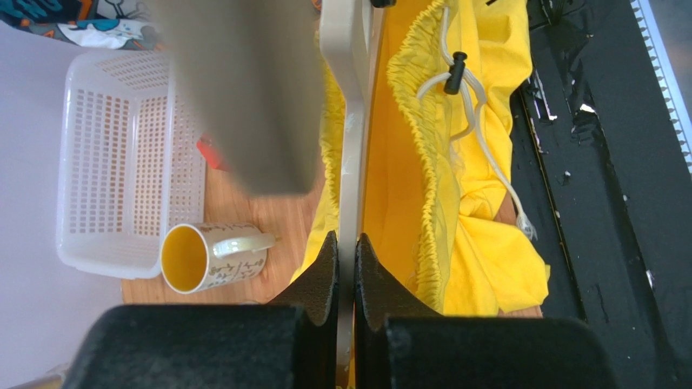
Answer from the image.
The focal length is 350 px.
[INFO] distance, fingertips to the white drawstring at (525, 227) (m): 0.300
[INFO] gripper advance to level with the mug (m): 0.138
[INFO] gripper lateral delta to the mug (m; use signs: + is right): -0.169
